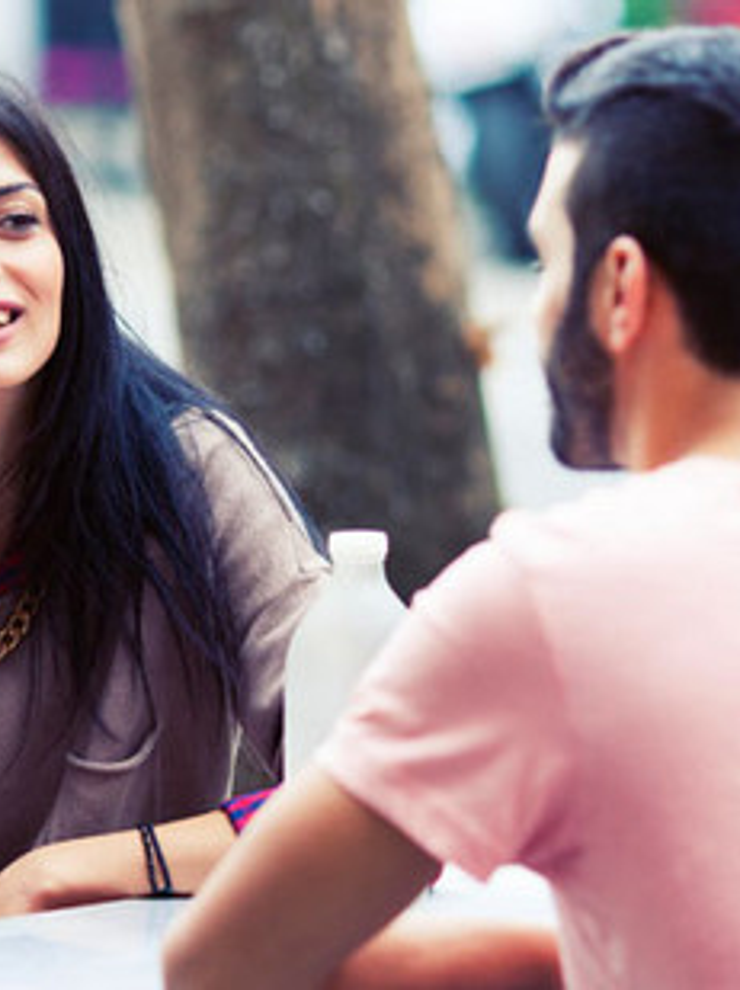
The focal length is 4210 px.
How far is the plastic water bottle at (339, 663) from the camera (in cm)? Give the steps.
Opposite edges: (378, 531), (288, 779)
True span ≈ 17.5 cm
Apparent span = √((378 - 288)² + (779 - 531)²) = 264 px
Distance from the camera = focal length · true span / apparent span = 4210 · 17.5 / 264 = 279.1 cm
